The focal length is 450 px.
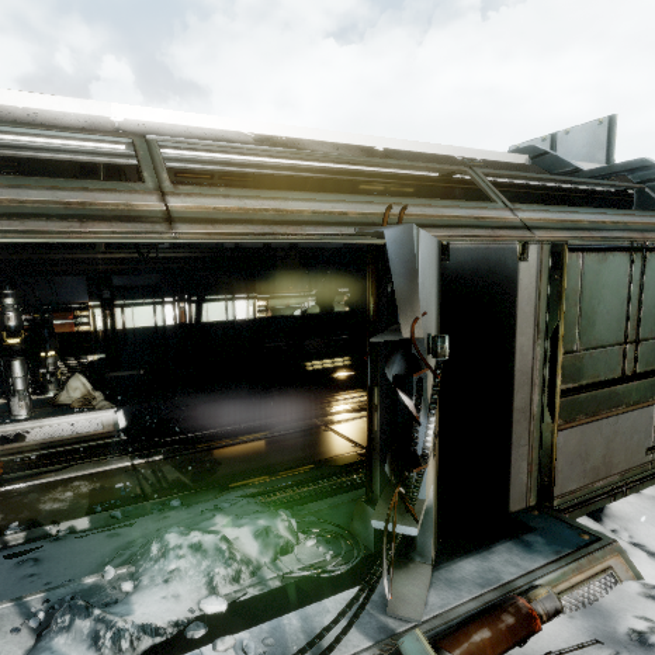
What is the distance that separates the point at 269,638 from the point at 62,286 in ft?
29.5

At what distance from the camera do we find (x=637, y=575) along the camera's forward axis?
410cm

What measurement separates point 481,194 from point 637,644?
8.18 meters

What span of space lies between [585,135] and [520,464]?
14.2m

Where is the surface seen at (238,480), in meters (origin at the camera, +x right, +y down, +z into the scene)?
(-1.31, 2.20, 6.30)

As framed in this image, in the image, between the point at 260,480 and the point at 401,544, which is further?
the point at 260,480

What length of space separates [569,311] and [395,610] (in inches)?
125

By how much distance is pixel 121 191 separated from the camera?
2.99 meters

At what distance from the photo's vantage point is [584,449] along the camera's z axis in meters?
4.96

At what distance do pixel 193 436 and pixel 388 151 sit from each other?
19.3 ft

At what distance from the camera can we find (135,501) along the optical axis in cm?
575

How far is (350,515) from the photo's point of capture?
15.2ft

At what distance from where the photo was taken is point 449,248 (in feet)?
12.9

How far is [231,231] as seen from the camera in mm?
3129

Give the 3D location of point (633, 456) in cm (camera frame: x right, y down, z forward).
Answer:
(348, 149, 549)

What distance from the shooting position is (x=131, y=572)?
11.9 ft

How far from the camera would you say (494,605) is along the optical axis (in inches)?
132

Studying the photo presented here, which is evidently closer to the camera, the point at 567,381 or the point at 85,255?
the point at 567,381

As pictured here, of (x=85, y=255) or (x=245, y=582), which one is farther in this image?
(x=85, y=255)

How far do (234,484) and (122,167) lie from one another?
16.6ft

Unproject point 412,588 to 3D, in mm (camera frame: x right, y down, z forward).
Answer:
(629, 1984, 3418)

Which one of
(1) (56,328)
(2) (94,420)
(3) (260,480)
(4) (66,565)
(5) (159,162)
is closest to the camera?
(5) (159,162)

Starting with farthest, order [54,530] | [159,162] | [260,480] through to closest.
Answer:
[260,480], [54,530], [159,162]
